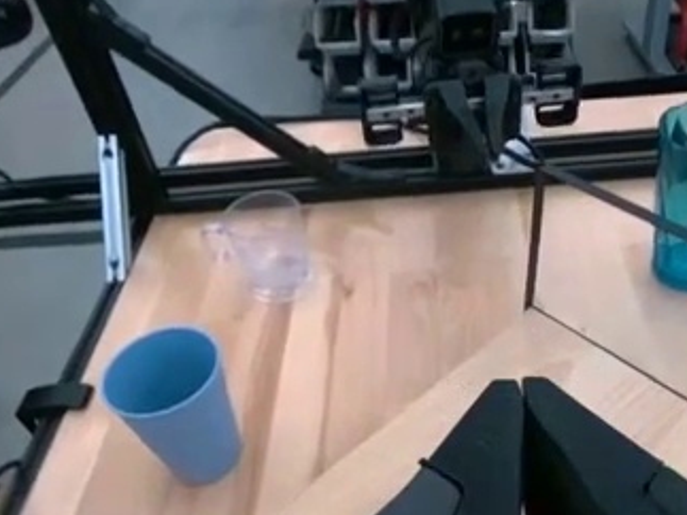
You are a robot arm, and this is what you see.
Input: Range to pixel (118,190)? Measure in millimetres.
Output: about 764 millimetres
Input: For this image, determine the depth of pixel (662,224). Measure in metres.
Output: about 0.416 metres
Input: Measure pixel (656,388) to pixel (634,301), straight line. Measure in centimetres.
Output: about 14.3 centimetres
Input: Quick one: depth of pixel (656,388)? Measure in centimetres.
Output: about 47.8 centimetres
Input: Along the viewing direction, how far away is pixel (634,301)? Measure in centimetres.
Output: about 60.3 centimetres
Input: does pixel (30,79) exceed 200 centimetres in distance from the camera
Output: yes
